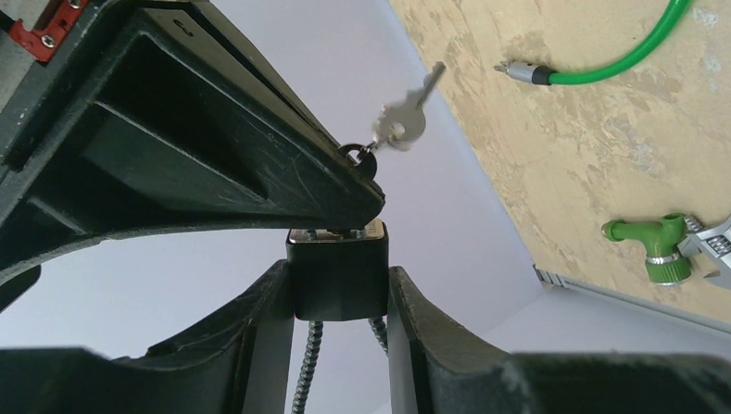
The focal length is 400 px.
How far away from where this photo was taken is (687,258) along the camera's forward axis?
1.437ft

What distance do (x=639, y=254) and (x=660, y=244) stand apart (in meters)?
0.08

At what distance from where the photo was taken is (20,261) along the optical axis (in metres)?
0.12

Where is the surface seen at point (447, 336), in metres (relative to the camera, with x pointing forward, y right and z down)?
(0.080, 0.017, 0.026)

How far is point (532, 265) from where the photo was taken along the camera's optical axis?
82.5 cm

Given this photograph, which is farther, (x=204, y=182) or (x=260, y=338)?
(x=204, y=182)

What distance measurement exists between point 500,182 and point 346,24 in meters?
0.41

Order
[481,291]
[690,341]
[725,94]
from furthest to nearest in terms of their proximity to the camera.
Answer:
[481,291], [690,341], [725,94]

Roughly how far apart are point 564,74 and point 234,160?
43.6 centimetres

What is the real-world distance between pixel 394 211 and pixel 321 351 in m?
0.29

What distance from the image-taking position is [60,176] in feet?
0.35

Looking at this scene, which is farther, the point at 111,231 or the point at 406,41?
the point at 406,41

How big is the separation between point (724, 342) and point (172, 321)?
80.0cm

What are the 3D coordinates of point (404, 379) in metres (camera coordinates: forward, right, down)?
(0.085, 0.008, 0.037)

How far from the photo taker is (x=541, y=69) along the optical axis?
1.494 ft

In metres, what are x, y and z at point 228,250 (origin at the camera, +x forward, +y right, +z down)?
(0.698, -0.241, 0.076)

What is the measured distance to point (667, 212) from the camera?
427 millimetres

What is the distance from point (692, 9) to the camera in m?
0.30

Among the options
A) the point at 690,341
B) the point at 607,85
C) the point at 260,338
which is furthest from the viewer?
the point at 690,341

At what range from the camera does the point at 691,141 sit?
35.8cm

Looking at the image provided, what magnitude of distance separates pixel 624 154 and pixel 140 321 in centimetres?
75.7

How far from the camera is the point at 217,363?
0.06m

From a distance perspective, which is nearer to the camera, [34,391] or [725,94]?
[34,391]
